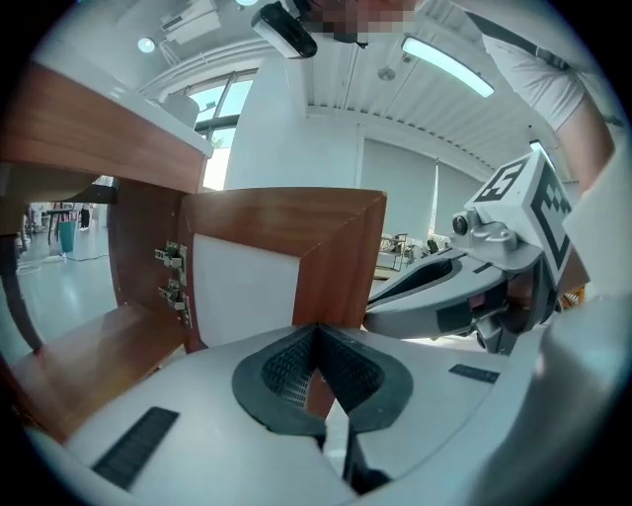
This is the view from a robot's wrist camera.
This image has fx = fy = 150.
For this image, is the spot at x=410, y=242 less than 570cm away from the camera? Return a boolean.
true
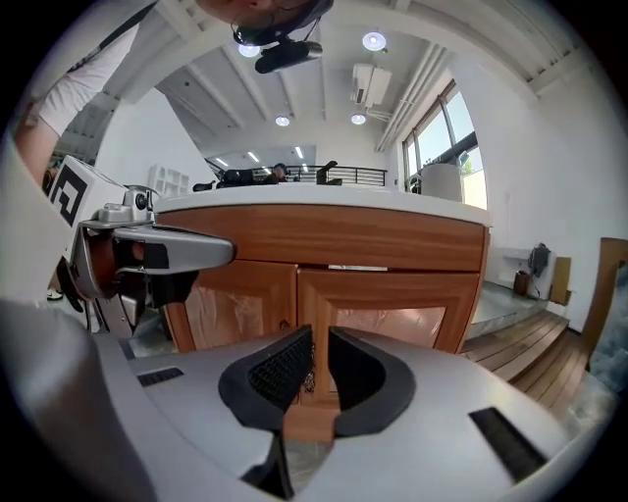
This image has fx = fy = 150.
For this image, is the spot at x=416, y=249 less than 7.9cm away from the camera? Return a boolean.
false
